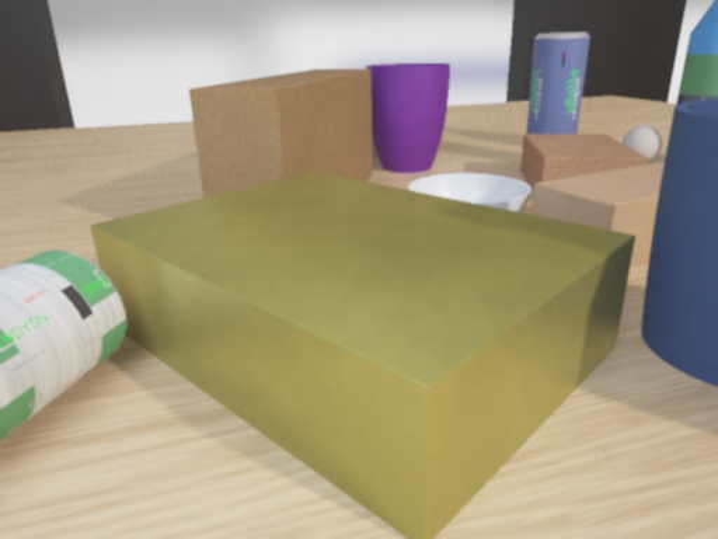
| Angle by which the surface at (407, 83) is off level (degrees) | 89° |
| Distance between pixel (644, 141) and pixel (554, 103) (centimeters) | 10.7 centimeters |
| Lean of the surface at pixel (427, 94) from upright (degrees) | 2° |
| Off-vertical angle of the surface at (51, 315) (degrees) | 34° |
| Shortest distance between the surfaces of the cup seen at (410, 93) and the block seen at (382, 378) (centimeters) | 22.3 centimeters |
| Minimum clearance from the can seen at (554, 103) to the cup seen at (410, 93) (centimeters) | 9.0 centimeters |
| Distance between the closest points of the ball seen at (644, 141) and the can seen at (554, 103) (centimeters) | 5.1 centimeters |
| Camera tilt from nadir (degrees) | 67° |
